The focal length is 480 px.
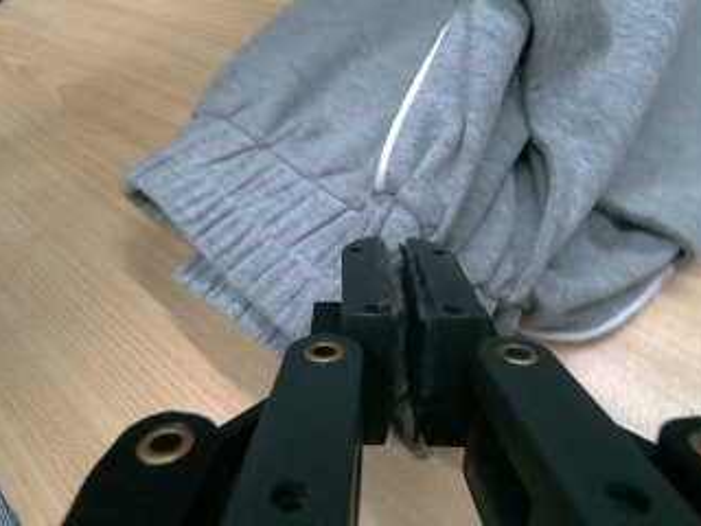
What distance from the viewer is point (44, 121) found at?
0.28 m

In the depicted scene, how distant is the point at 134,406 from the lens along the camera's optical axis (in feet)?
0.53

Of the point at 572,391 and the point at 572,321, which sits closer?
the point at 572,391

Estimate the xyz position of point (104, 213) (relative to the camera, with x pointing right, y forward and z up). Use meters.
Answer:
(-0.115, 0.222, 0.023)

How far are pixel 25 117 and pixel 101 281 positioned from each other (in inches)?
6.46

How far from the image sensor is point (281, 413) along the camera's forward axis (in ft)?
0.20

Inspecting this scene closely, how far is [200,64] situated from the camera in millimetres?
282

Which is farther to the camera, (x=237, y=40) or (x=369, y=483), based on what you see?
(x=237, y=40)

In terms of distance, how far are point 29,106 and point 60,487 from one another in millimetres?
249

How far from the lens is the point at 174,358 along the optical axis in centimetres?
16.8

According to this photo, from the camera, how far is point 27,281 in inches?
8.14

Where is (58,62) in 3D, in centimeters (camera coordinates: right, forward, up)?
(-20.0, 32.5, 13.7)

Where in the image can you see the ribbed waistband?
(253, 235)

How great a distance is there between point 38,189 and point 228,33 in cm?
14.5

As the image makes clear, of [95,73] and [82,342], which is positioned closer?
[82,342]

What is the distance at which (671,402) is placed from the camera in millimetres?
127

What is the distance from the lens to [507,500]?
6.7cm

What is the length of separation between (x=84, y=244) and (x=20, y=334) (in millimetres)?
45
